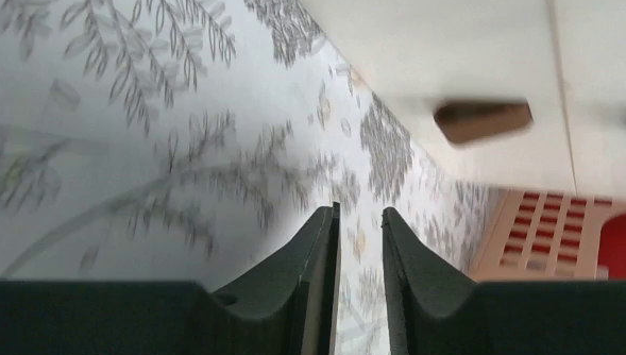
- Could you estimate how much farther the spot at 366,98 is from the camera than the drawer fronts at 443,0?
- Estimated 6.3 centimetres.
- Is the spot at 463,44 further away from the camera than the spot at 497,268?
- no
- How far does the spot at 101,96 sit from the drawer fronts at 443,0?
- Roughly 9.0 centimetres.
